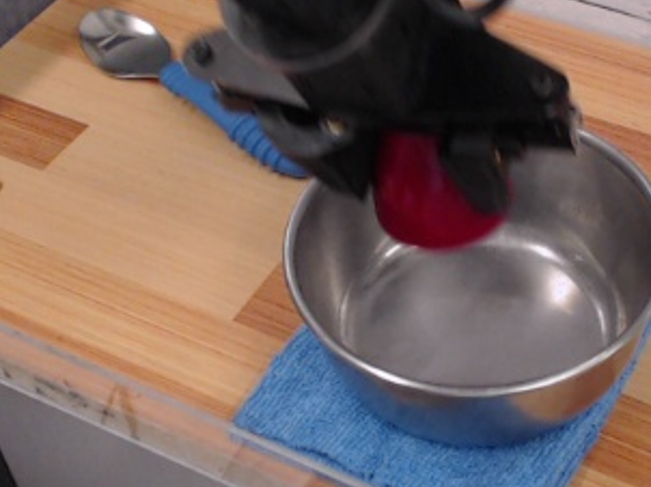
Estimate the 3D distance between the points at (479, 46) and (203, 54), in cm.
7.3
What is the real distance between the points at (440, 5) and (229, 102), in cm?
6.9
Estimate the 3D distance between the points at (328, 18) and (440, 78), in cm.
5.4
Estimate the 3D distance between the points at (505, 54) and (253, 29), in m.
0.065
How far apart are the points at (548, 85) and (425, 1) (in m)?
0.037
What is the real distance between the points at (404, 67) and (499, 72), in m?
0.023
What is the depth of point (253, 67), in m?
0.332
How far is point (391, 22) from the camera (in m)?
0.297
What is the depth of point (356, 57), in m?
0.287
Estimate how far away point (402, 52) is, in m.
0.307
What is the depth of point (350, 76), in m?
0.299
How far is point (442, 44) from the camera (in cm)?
32.1
